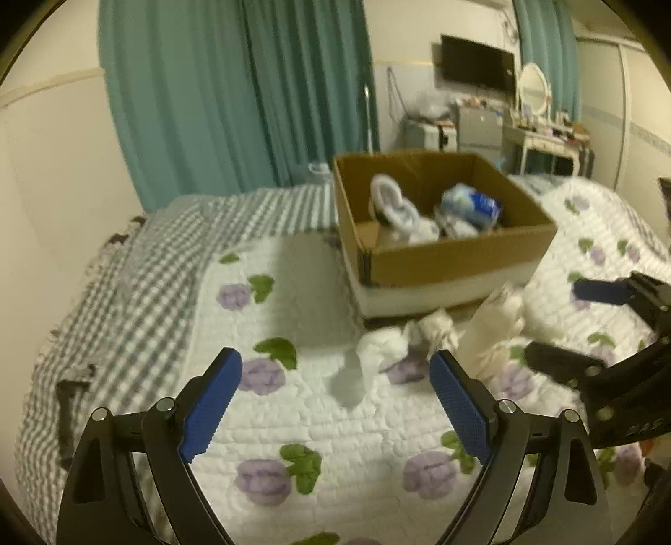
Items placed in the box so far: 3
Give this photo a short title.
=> Open cardboard box on a bed
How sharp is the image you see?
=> Slightly soft and hazy
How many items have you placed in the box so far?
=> 3 items
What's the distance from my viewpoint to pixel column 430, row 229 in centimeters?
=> As far as I can tell, pixel column 430, row 229 is 26.6 centimeters from the camera.
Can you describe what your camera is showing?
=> A cardboard box holding a white cord-like bundle and a blue-and-white pack sits on a floral quilt, with crumpled white items in front of it, dark grippers in view, and teal curtains and a TV behind.
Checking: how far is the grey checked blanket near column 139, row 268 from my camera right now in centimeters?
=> The grey checked blanket near column 139, row 268 has a depth from the camera of 26.4 centimeters.
